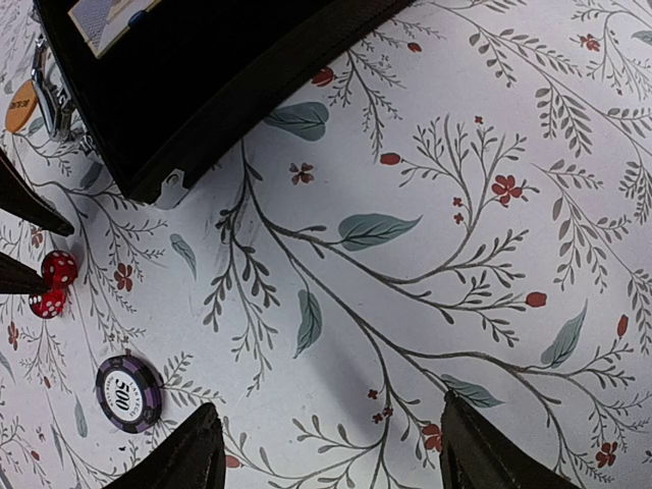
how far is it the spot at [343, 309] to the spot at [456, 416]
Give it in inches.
2.5 inches.
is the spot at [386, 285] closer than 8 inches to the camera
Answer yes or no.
Yes.
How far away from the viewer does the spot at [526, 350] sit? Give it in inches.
4.8 inches.
